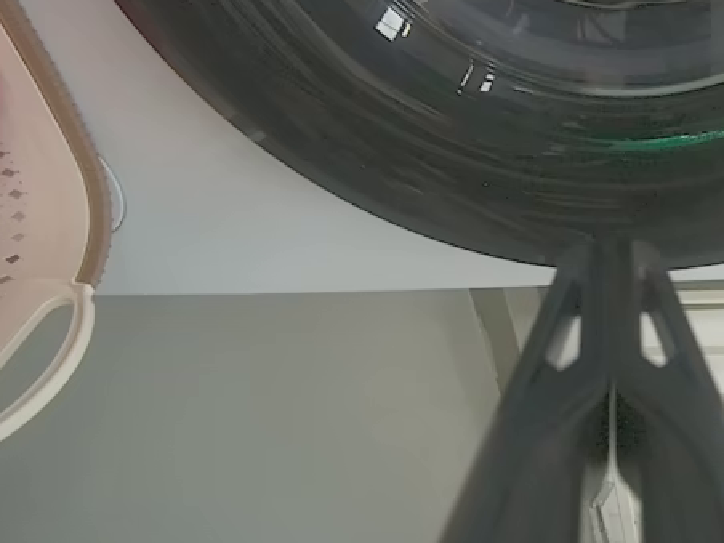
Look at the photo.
Prompt: Give me the range from the camera to pixel 183,215.
Response: 53.0 cm or so.

Prompt: Which one is more in the foreground, pixel 615,93 or pixel 133,234?
Response: Going with pixel 615,93.

Prompt: Which object lies further away from the lens, pixel 567,18 or pixel 42,56?
Response: Farther: pixel 42,56

Prompt: Is pixel 651,108 more than 30 cm from where the picture was taken? Reply YES or NO.
Response: YES

Prompt: What's the z-distance of pixel 452,45 from the camera?
Response: I'd say 42.7 cm.

